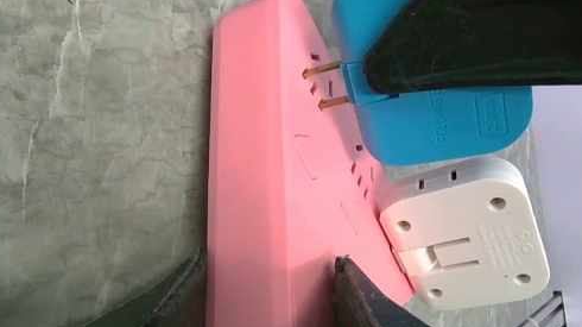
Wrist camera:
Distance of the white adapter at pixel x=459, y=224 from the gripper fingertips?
Roughly 3.3 inches

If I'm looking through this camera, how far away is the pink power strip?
Roughly 5.6 inches

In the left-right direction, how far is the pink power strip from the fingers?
Right by 0.3 inches

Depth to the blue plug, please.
Roughly 6.2 inches

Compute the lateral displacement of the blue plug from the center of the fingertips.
Right by 1.8 inches

